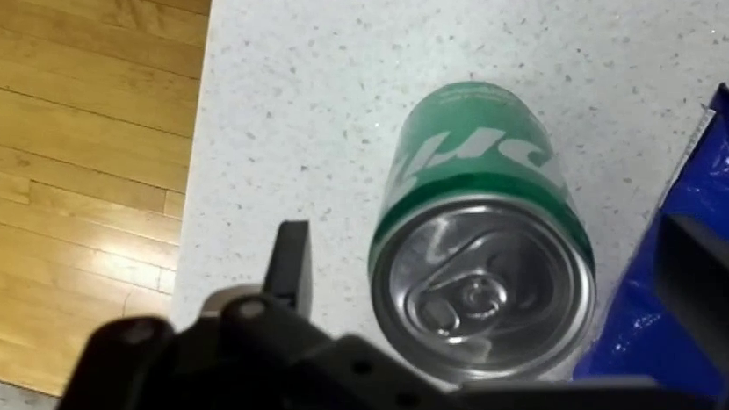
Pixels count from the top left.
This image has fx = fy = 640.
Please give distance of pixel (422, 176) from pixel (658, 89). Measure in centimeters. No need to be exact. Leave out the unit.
12

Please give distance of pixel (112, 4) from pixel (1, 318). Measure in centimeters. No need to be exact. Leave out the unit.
78

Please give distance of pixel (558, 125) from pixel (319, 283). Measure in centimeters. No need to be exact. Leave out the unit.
12

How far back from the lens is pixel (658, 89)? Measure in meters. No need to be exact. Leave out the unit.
0.23

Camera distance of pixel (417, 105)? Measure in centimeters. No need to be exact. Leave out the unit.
24

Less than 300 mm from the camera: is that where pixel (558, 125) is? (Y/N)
Y.

